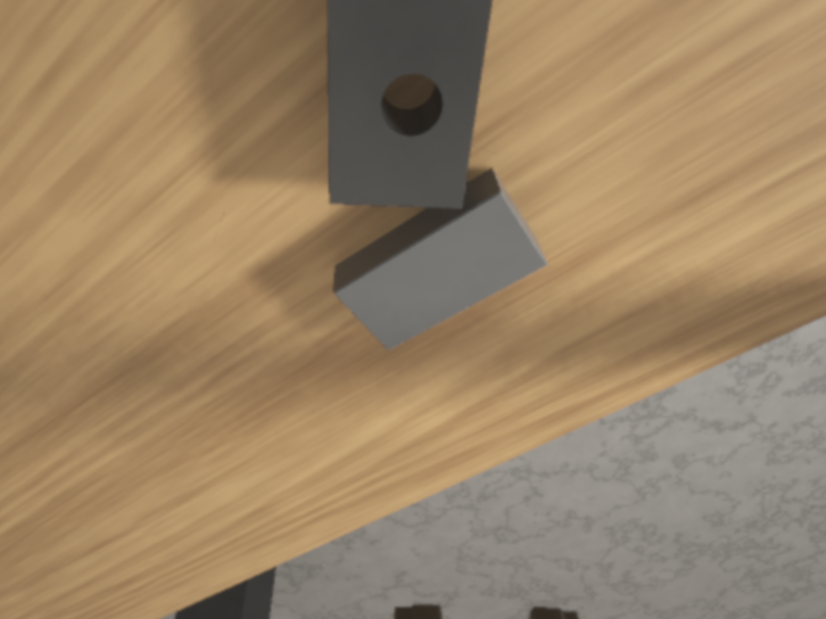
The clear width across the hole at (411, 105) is 0.8 in.
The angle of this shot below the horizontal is 52°.
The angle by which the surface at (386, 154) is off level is 0°.
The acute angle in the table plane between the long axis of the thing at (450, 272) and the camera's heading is 61°.
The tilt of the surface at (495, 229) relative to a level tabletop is 0°.
